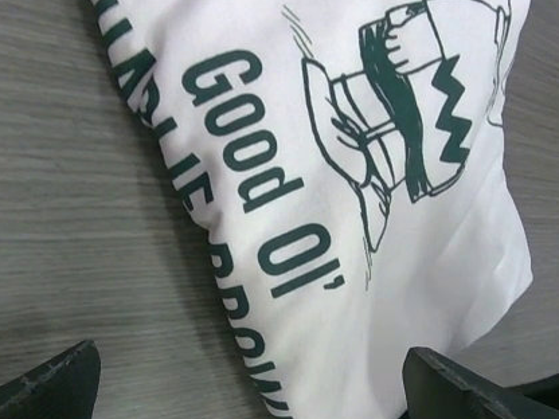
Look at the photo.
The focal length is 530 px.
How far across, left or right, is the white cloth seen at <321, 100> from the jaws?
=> right by 2.5 cm
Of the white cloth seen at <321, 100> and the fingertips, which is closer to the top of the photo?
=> the white cloth seen at <321, 100>
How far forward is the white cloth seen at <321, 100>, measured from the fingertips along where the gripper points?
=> approximately 10.1 cm
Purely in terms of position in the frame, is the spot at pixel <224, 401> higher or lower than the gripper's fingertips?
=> lower
